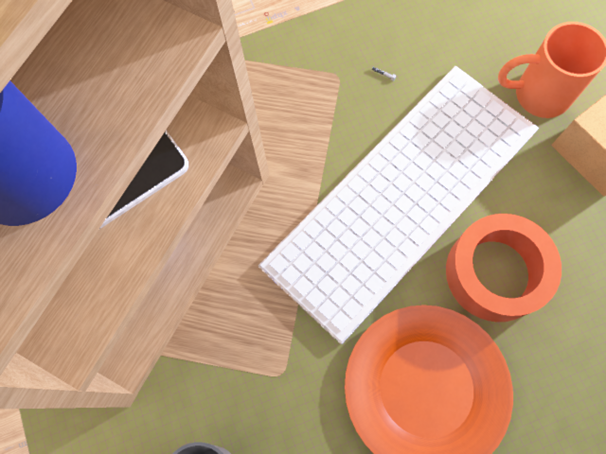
The keyboard at (397, 203) is at a depth of 66.5 cm.
From where the picture was taken, the plate at (428, 385) is about 61.6 cm away.
The spot at pixel (202, 275) has a depth from the camera of 64.8 cm.
The depth of the mug at (551, 82) is 64.8 cm.
Between the spot at pixel (28, 391) and the spot at pixel (173, 323), the one that lies farther from the camera is the spot at pixel (173, 323).
By my estimate, the spot at pixel (256, 163) is 63.5 cm from the camera.
